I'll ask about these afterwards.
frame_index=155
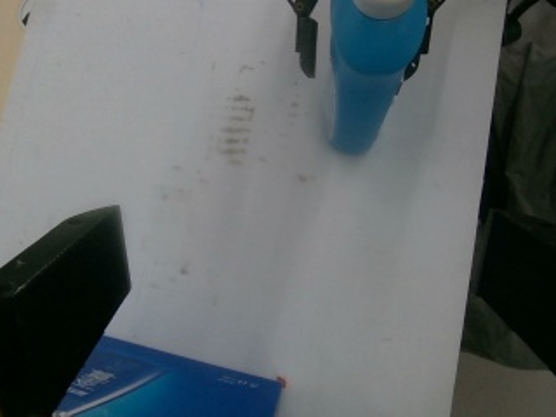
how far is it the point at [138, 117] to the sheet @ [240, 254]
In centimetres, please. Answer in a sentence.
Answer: From the point at [138, 117] to the sheet @ [240, 254] it is 18.1 cm.
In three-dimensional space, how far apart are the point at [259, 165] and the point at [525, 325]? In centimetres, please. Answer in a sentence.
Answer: The distance from the point at [259, 165] to the point at [525, 325] is 30.5 cm.
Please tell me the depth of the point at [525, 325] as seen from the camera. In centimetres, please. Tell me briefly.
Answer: The point at [525, 325] sits 8.1 cm from the camera.
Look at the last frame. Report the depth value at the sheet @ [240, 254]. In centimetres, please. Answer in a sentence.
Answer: The camera sees the sheet @ [240, 254] at a depth of 35.9 cm.
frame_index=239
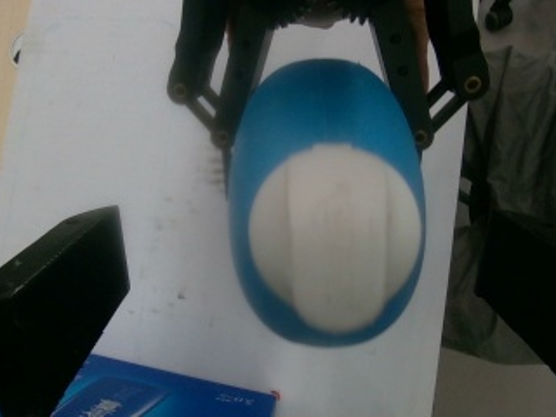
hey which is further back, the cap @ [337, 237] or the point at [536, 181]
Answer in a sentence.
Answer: In this photo, of the cap @ [337, 237] and the point at [536, 181], the more distant one is the point at [536, 181].
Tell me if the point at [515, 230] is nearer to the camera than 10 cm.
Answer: yep
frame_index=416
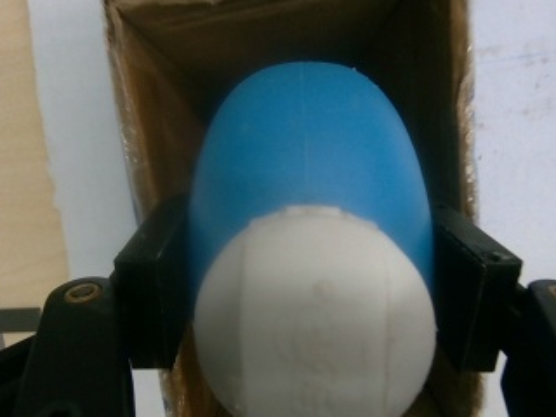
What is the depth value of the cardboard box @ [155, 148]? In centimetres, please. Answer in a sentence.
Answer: From the viewpoint of this photo, the cardboard box @ [155, 148] is 12.5 cm away.
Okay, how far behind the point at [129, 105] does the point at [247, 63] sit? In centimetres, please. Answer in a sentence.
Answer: Relative to the point at [129, 105], the point at [247, 63] is further back by 4.5 cm.
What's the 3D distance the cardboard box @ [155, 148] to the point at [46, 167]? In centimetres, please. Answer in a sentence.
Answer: The cardboard box @ [155, 148] and the point at [46, 167] are 22.8 cm apart.
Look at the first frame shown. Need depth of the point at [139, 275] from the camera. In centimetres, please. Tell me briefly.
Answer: The depth of the point at [139, 275] is 36.4 cm.
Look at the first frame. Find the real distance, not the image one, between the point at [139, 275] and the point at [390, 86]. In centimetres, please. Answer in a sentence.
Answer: The straight-line distance between the point at [139, 275] and the point at [390, 86] is 28.0 cm.
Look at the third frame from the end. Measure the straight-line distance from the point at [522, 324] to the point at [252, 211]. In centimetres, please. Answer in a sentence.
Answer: The distance separating the point at [522, 324] and the point at [252, 211] is roughly 29.3 cm.
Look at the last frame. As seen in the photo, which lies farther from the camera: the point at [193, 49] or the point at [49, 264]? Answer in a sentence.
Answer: From the camera's viewpoint, the farther of the point at [193, 49] and the point at [49, 264] is the point at [49, 264].
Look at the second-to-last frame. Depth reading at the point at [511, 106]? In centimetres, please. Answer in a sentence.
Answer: The point at [511, 106] has a depth from the camera of 48.8 cm.
